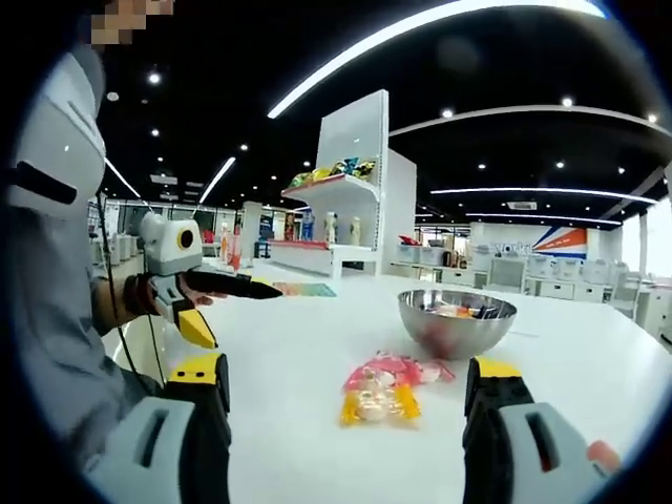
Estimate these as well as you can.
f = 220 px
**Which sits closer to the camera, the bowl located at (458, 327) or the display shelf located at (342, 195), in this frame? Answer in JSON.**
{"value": "bowl"}

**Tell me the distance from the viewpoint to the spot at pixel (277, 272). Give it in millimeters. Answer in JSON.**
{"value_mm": 1129}

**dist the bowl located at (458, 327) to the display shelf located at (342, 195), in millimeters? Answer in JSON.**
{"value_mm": 1240}

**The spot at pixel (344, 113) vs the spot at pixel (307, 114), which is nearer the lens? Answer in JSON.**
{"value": "spot at pixel (344, 113)"}

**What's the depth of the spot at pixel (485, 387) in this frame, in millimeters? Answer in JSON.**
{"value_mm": 66}

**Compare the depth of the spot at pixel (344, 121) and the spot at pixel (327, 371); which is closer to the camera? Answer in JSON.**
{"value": "spot at pixel (327, 371)"}

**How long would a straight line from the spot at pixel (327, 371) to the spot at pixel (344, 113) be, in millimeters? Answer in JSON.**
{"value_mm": 1859}

